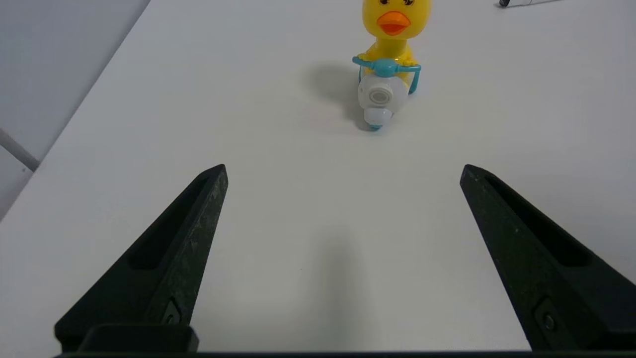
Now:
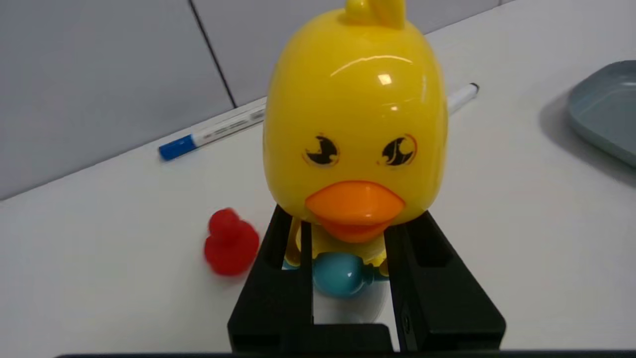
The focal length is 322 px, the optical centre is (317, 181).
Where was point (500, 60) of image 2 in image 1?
out of view
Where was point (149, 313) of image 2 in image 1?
[330, 33]
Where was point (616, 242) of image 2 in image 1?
out of view
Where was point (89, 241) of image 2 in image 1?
[291, 0]
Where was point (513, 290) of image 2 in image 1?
[587, 75]
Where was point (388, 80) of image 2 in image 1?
out of view
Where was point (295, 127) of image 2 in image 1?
out of view
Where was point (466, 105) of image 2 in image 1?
out of view
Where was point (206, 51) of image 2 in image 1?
out of view
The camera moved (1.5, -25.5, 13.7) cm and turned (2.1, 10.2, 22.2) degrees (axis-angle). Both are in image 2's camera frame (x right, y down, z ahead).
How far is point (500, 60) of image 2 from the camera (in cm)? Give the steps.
Same point in image 1: out of view, so can't triangulate
Depth by eye ≈ 38.7 cm
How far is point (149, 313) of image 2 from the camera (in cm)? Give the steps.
Same point in image 1: (330, 33)
Lens distortion: small
Corrected for the turn = (330, 33) rotated by (-2.1, -10.2, -22.2) degrees = (219, 61)
Shift in y = 61 − 313 = -252 px
Pixels from centre = 61 − 181 = -120 px
Depth = (focal length × move down − pixels from centre × move ahead) ÷ shift = (322 × (-25.5) − (-120) × 13.7) ÷ (-252) = (-8211 − (-1644)) ÷ (-252) = -6567 ÷ (-252) = 26.1 cm
